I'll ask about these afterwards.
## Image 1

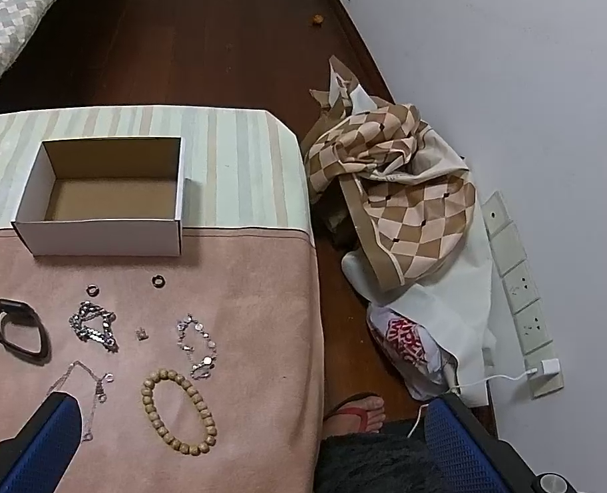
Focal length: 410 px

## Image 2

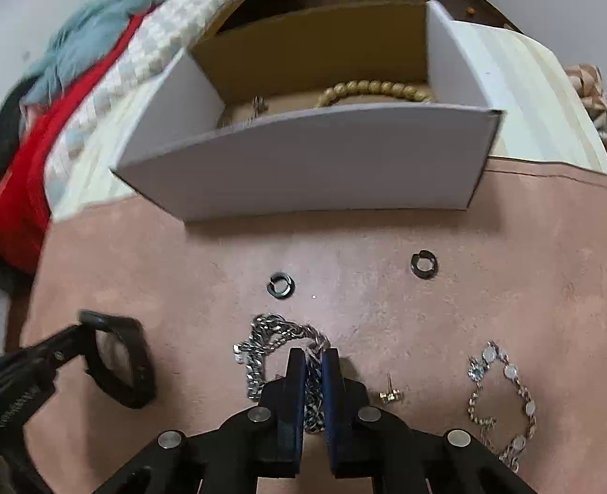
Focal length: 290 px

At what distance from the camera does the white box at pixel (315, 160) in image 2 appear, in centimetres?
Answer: 12.3cm
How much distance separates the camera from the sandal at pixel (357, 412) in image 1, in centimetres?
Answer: 78.1cm
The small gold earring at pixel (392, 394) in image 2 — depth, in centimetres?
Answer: 11.4cm
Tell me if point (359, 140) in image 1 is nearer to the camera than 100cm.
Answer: Yes
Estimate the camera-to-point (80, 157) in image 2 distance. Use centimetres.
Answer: 32.2cm
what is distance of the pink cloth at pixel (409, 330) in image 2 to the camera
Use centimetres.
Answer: 12.3cm
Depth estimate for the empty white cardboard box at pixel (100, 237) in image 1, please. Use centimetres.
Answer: 38.8cm
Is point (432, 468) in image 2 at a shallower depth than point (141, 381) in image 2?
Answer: Yes
